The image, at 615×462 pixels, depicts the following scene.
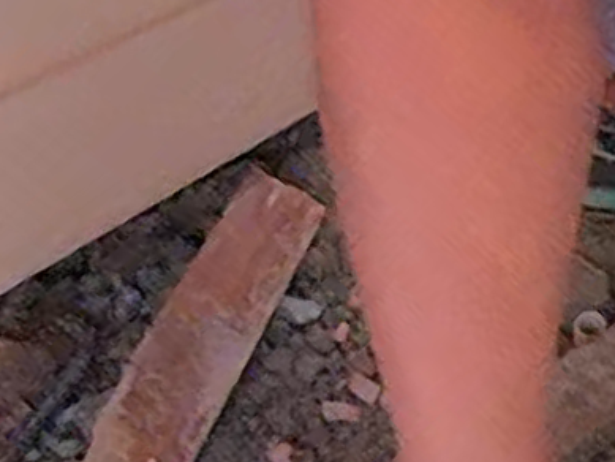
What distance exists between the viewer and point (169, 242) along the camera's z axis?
768mm

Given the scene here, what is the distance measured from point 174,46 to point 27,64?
4.01 inches

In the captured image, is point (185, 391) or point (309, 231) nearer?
point (185, 391)

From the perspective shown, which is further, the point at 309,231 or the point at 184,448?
the point at 309,231

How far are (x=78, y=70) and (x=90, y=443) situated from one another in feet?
0.768

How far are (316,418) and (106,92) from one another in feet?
0.865

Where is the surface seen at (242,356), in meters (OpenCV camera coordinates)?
(-0.046, 0.089, 0.707)

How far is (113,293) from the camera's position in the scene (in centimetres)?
74.9

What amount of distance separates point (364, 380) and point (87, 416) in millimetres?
196

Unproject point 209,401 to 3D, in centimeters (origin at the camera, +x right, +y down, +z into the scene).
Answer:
(-6.7, 11.6, 68.0)

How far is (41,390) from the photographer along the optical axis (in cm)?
69.9

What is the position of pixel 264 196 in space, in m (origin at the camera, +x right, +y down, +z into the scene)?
(-0.033, -0.026, 0.785)

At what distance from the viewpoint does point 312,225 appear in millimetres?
778

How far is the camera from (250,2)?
0.683 m

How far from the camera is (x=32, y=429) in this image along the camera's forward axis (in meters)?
0.679

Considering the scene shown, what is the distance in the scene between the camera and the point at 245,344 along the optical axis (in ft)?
2.336

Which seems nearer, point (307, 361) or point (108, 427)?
point (108, 427)

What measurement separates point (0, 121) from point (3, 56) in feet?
0.123

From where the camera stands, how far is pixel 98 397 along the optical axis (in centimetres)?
68.9

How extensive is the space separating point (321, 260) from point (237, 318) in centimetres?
10.0

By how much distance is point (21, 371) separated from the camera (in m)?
0.710
